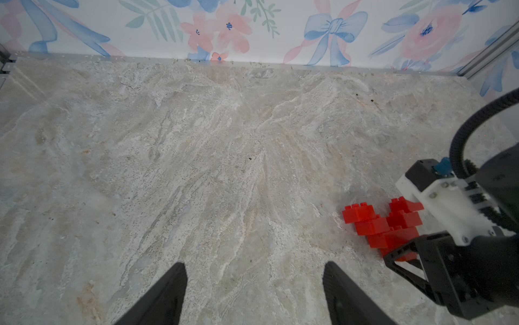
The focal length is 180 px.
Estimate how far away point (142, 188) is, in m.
0.275
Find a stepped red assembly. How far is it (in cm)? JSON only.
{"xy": [390, 231], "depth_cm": 26.8}
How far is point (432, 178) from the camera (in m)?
0.206
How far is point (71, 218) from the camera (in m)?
0.245
